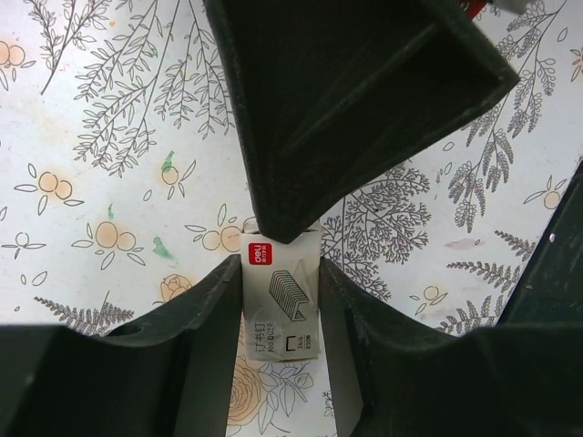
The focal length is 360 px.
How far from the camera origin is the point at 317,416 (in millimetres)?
186

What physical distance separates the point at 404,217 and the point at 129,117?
13.7 centimetres

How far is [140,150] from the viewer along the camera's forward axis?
0.167 m

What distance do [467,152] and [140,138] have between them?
154mm

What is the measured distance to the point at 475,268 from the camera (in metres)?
0.176

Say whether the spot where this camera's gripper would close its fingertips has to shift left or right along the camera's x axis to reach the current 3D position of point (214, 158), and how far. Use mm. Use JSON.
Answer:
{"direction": "left", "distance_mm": 31}

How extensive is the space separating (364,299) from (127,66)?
14.6cm

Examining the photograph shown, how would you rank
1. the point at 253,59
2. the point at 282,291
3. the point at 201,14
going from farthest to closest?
1. the point at 201,14
2. the point at 282,291
3. the point at 253,59

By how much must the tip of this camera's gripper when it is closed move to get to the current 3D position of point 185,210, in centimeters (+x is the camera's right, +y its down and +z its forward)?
(-4.6, -2.3, 2.1)

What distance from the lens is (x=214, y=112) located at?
16.5cm

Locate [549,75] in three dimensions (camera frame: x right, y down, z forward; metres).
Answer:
(0.123, -0.068, 0.164)

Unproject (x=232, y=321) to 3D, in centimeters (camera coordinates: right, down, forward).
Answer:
(-1.7, 3.3, 11.7)

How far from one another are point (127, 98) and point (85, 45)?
0.097 ft

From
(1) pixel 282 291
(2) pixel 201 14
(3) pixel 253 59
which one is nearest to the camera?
(3) pixel 253 59

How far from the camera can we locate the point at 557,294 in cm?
18.0

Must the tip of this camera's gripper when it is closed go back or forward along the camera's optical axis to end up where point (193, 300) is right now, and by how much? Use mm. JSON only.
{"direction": "back", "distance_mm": 56}

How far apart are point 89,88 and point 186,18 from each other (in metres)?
0.055

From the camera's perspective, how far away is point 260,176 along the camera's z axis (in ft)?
0.331

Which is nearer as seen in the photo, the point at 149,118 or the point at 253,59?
the point at 253,59

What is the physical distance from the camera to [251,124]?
0.088 metres

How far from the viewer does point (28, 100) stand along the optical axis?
0.535ft

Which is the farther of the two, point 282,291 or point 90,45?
point 90,45

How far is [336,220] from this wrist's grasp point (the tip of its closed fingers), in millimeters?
39

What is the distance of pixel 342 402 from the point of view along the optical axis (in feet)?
0.294

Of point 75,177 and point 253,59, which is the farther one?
point 75,177

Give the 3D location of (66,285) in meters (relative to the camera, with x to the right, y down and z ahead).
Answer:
(-0.108, 0.032, 0.175)

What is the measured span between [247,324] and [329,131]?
3.14 inches
